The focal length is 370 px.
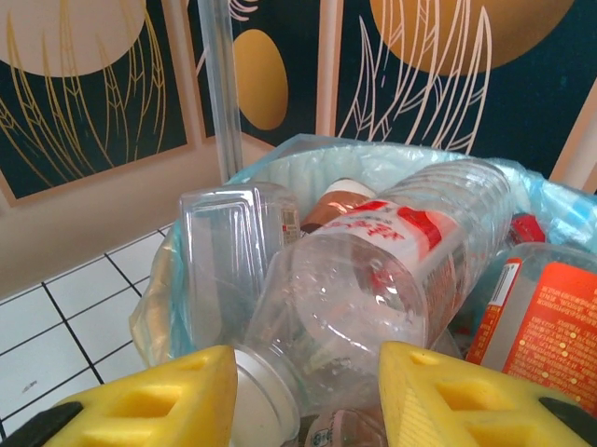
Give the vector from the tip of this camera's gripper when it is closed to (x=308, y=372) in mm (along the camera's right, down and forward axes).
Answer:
(1, 14, 30)

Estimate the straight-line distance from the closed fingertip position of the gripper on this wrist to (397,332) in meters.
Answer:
0.050

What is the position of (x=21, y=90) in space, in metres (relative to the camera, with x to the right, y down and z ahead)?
(-0.398, -0.197, 0.526)

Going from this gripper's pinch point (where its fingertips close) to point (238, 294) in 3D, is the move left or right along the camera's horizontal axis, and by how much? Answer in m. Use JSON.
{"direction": "left", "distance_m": 0.031}

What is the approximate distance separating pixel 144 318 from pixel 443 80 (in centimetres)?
42.8

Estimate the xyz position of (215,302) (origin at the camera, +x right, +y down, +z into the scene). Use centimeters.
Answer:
(-4.1, 3.7, 18.0)

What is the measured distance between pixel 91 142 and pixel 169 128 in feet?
0.468

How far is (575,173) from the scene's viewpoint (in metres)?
0.381

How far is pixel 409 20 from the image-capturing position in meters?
0.436

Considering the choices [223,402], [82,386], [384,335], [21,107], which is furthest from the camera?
[21,107]

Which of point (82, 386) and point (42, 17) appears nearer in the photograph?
point (82, 386)

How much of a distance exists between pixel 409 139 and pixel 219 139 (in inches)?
17.13

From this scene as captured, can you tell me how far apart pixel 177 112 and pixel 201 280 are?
23.92 inches

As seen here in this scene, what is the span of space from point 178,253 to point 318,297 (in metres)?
0.095

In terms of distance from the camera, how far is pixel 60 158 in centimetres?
59.7

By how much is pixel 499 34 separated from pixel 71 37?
57.4cm

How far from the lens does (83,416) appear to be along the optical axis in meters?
0.060

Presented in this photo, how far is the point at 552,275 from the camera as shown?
0.169m

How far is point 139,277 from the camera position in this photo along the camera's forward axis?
59.5cm

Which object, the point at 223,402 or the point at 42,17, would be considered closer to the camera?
the point at 223,402

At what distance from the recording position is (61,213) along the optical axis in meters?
0.633

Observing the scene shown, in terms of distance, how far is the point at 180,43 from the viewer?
2.143ft

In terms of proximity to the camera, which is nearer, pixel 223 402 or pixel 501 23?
pixel 223 402

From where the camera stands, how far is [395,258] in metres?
0.136

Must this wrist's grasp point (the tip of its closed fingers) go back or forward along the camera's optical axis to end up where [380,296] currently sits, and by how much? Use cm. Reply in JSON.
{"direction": "forward", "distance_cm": 3.9}

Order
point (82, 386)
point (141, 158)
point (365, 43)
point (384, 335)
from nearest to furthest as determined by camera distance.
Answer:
point (384, 335), point (82, 386), point (365, 43), point (141, 158)

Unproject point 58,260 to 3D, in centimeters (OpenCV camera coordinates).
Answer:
(-43.5, 6.0, 66.1)
